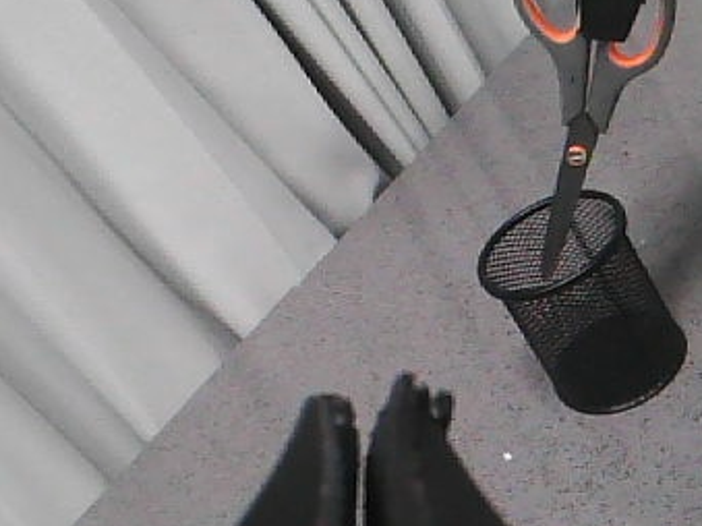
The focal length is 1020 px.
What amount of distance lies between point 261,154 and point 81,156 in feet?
0.588

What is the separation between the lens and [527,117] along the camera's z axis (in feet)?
3.026

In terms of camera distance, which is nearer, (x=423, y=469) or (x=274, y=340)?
(x=423, y=469)

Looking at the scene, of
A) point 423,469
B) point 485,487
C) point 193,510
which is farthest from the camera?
point 193,510

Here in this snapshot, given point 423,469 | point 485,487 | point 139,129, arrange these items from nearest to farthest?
1. point 423,469
2. point 485,487
3. point 139,129

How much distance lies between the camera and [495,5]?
41.75 inches

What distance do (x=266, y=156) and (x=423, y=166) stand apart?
5.89 inches

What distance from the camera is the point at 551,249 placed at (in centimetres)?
56.2

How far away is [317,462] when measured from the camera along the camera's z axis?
0.095m

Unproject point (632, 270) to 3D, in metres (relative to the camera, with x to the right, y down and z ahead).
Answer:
(0.155, 0.004, 0.562)

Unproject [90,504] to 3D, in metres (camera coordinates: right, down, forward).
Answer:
(-0.194, 0.179, 0.786)

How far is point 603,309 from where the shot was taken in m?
0.555

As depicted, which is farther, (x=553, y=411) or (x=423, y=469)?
(x=553, y=411)

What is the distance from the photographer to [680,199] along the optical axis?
2.312ft

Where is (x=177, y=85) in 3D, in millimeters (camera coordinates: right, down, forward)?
(-139, -141, 808)

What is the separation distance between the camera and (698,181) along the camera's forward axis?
2.329ft

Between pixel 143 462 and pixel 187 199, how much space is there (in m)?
0.206

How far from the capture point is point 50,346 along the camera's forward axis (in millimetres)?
776

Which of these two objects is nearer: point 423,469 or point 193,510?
point 423,469

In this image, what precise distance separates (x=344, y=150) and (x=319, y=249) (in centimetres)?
11.4

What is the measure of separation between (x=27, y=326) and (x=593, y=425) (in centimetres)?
41.9

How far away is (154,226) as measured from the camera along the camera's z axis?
82.1 cm

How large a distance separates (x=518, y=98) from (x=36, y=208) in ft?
1.501
